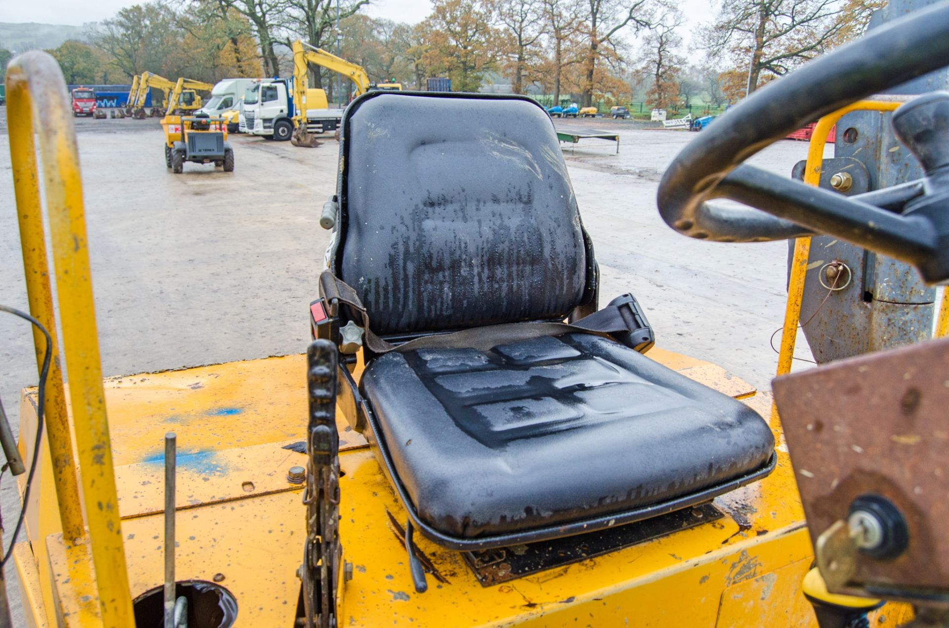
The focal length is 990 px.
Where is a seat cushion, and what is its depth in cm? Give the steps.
Position in the image: (551, 433)
Opposite edges: (380, 427), (773, 441)
Size in the image = sqrt((773 - 380)^2 + (441 - 427)^2) = 393 px
Physical size ≈ 46.8 cm
Depth = focal length * physical size / size in the image = 990 * 46.8 / 393 = 117.9 cm
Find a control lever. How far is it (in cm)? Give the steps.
Position in the image: (415, 561)
Opposite edges: (406, 522), (421, 592)
Size in the image = sqrt((421 - 406)^2 + (592 - 522)^2) = 72 px
Physical size ≈ 8.1 cm
Depth = focal length * physical size / size in the image = 990 * 8.1 / 72 = 111.4 cm
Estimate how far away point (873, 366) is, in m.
0.722
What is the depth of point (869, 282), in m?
1.367
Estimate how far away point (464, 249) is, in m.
1.486
